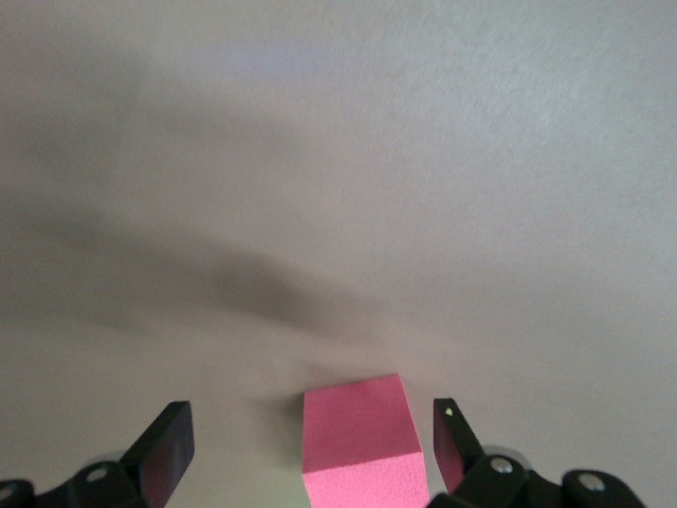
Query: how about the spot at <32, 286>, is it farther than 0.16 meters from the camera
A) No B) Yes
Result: B)
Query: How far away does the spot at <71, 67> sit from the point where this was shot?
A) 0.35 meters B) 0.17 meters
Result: B)
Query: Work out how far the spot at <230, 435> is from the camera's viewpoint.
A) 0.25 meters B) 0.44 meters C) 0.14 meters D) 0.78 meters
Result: A)
